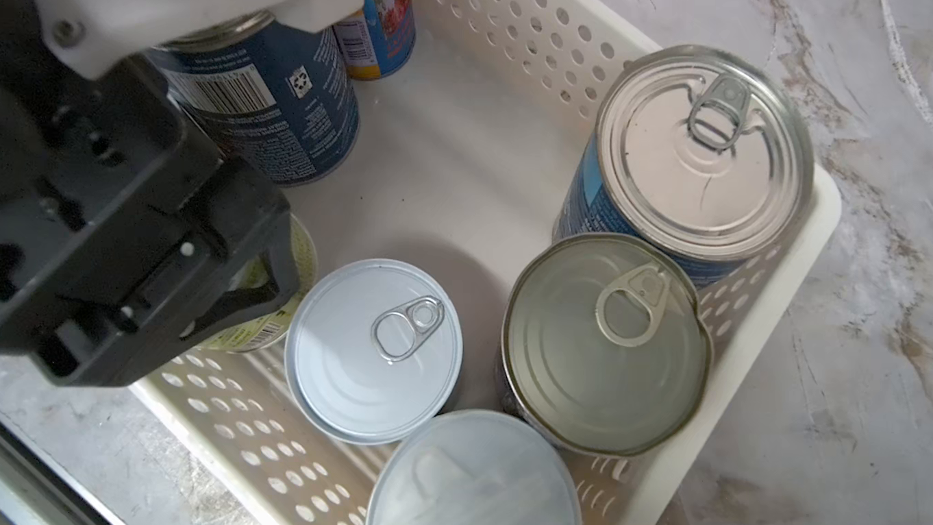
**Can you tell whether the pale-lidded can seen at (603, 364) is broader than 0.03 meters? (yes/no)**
Yes

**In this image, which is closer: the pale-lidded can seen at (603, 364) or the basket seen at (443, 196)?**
The pale-lidded can

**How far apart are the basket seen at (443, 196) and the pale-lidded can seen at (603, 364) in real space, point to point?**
16.3 centimeters

